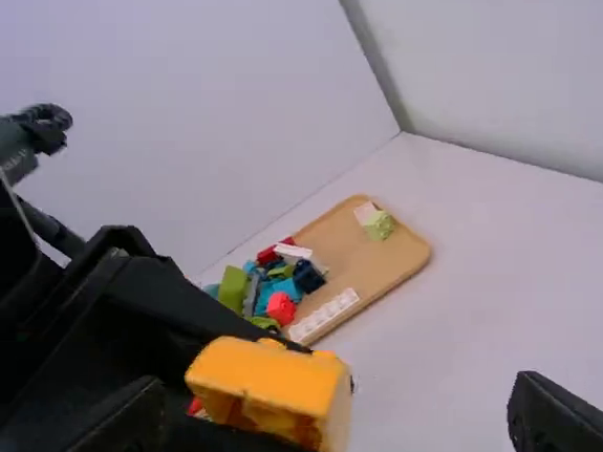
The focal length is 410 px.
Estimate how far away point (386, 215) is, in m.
0.58
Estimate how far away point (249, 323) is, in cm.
12.6
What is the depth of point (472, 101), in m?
0.63
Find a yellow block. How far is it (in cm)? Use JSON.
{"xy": [262, 387], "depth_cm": 8.6}
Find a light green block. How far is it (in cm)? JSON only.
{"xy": [234, 282], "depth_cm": 59.6}
